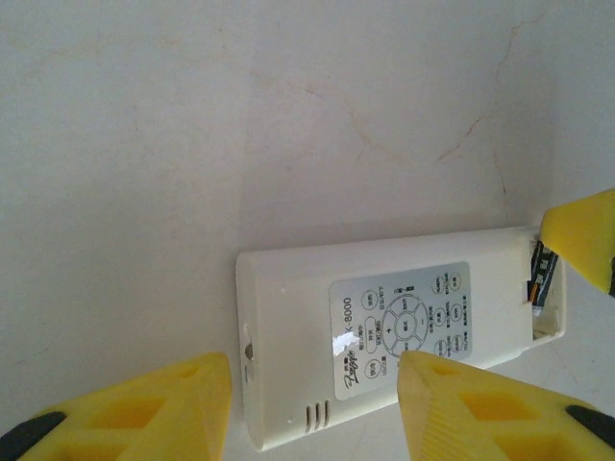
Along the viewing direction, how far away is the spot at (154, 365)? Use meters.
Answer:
0.102 meters
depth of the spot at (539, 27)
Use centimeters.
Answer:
18.7 centimeters
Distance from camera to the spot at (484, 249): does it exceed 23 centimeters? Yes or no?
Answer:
No
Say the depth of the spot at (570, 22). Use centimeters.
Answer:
20.1 centimeters
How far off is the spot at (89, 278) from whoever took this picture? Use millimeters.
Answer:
94 millimeters
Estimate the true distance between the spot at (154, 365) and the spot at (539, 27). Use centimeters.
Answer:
22.7 centimeters
